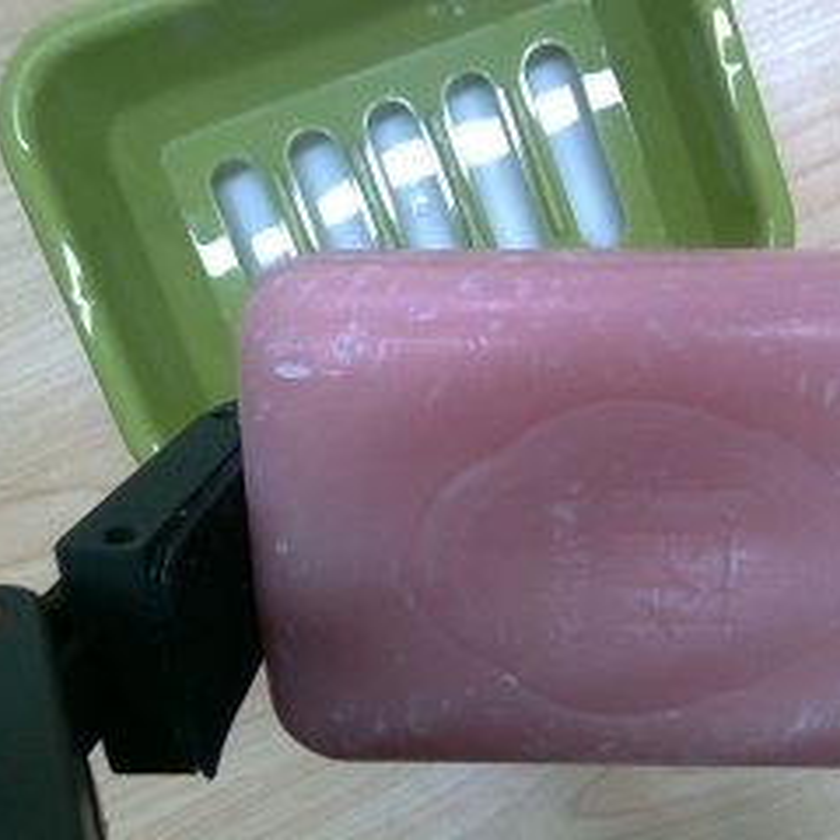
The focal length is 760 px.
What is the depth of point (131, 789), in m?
0.184
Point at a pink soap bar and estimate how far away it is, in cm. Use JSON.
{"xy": [645, 481], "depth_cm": 6.6}
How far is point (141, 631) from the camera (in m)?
0.064
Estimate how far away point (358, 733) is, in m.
0.076
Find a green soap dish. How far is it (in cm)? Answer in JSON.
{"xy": [239, 134], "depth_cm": 15.4}
